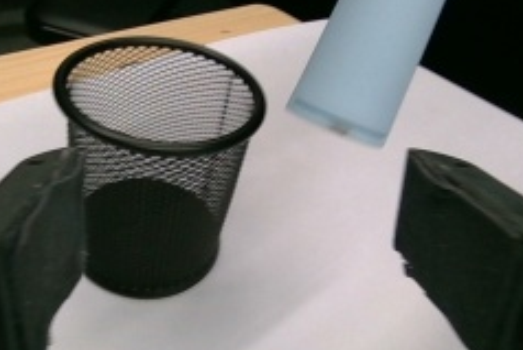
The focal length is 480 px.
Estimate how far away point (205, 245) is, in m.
0.235
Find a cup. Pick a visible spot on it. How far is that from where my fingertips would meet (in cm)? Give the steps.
Where the fingertips would meet: pixel (253, 189), depth ≈ 11.2 cm
Cup: pixel (161, 100), depth ≈ 25.4 cm
Ahead = object depth - fingertip depth = 25.4 - 11.2 = 14.2 cm
Right of the fingertips ≈ -3.6 cm
Down from the fingertips ≈ -4.5 cm
Distance = sqrt(ahead^2 + right^2 + down^2) = sqrt(14.2^2 + (-3.6)^2 + (-4.5)^2) = 15.3 cm
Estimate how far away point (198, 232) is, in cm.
22.2
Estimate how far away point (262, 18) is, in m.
0.577
